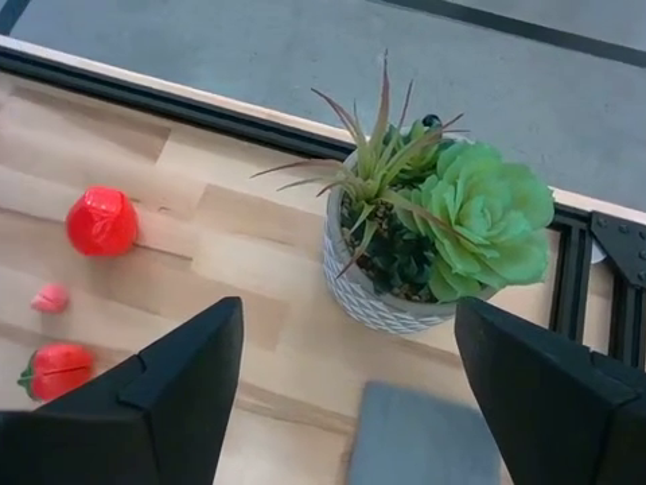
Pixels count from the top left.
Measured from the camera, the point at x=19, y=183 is 16 in away.
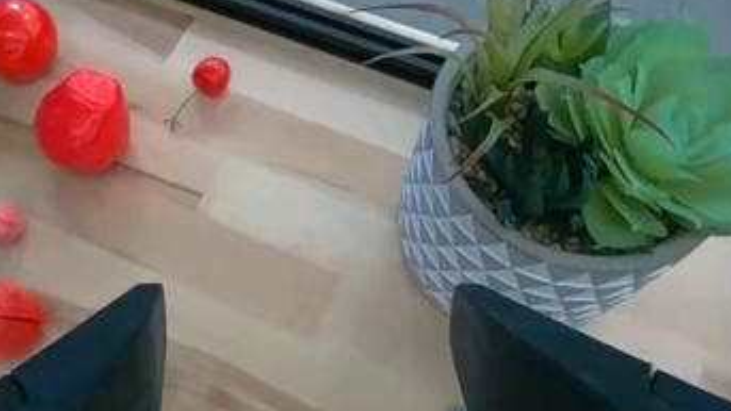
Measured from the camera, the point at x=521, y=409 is 4 in away.
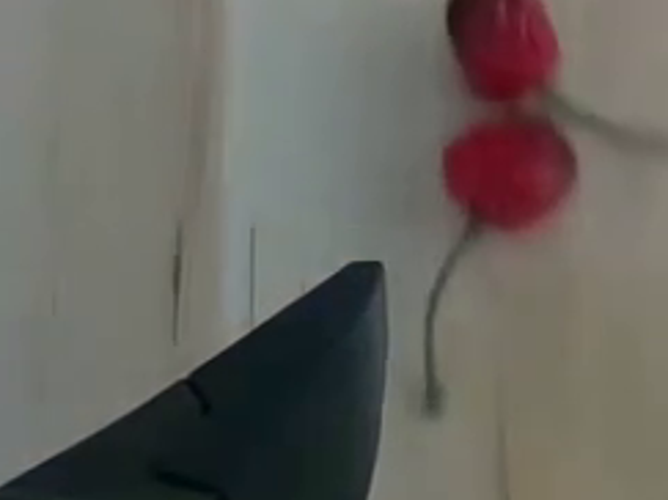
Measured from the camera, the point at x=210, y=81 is 6 in away.
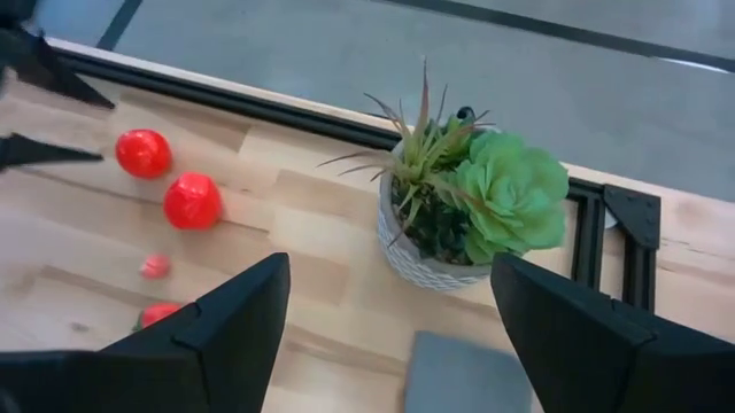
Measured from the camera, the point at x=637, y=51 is 61 in away.
